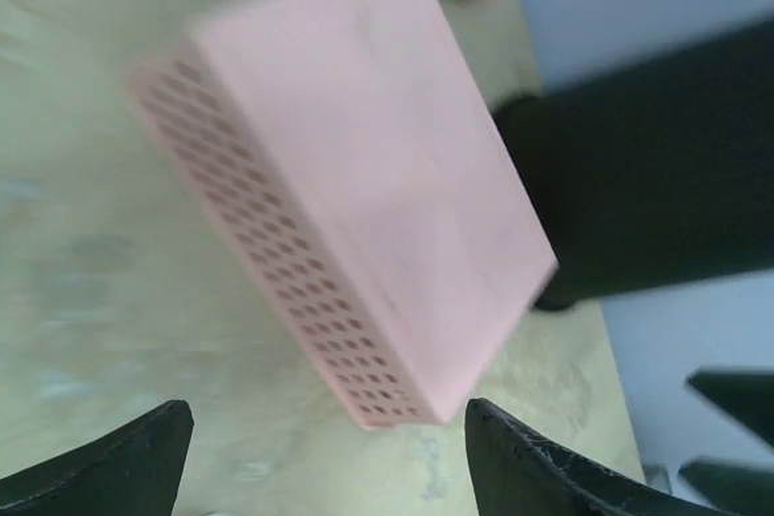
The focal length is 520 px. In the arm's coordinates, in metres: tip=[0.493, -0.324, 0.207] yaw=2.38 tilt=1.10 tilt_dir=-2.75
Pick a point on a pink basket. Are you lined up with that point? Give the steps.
Pink basket: at (326, 127)
Spot straight below the gripper: (134, 397)
Gap right in the image ≈ 0.068 m
Gap up in the image ≈ 0.148 m
Image right, in the arm's axes = (cos(yaw), sin(yaw)) = (cos(2.38), sin(2.38)) = (-0.724, 0.690)
Image up, in the arm's axes = (-sin(yaw), cos(yaw)) = (-0.690, -0.724)
Move = gap right × image right + gap up × image up = 0.068 × (-0.724, 0.690) + 0.148 × (-0.690, -0.724) = (-0.151, -0.060) m
Goal = tip + move = (0.493, -0.324) + (-0.151, -0.060) = (0.342, -0.384) m
Length of the move = √((-0.151)² + (-0.060)²) = 0.162 m
Lined up (within 0.02 m)? 0.162 ≥ 0.02, so no
